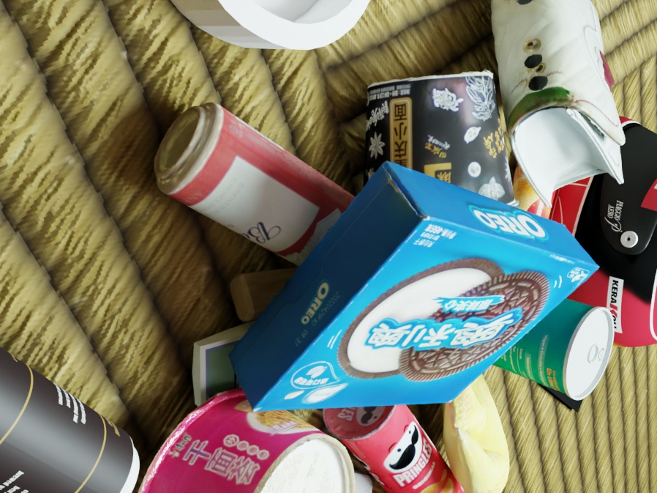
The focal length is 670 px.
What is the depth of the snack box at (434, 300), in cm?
51.9
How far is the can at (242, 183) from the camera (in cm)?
47.4
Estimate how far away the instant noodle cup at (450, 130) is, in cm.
56.2
